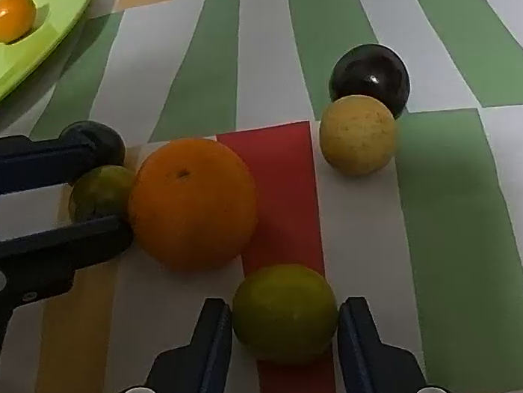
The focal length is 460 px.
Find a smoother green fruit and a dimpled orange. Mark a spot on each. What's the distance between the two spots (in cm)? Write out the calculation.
Smoother green fruit: pixel (285, 314), depth ≈ 11.4 cm
Dimpled orange: pixel (193, 203), depth ≈ 12.7 cm
Difference in the image plane ≈ 3.8 cm
Depth difference = 12.7 − 11.4 = 1.3 cm
Total distance = √(difference in the image plane² + depth difference²) = √(3.8² + 1.3²) = 4.0 cm
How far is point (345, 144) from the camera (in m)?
0.15
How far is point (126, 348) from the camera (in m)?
0.14
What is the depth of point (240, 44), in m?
0.22
